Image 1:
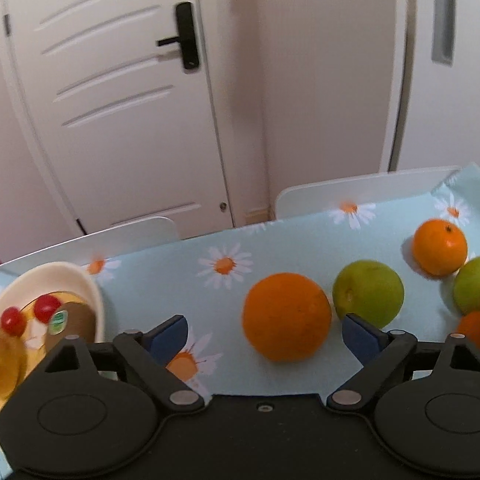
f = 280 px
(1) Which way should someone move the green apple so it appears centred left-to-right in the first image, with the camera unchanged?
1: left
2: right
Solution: 1
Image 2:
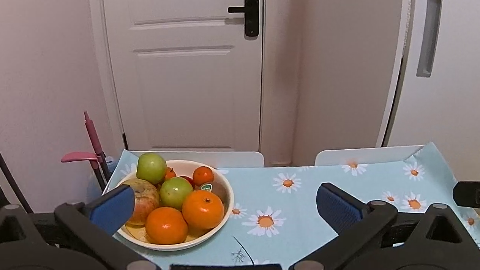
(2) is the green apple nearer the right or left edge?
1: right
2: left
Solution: 2
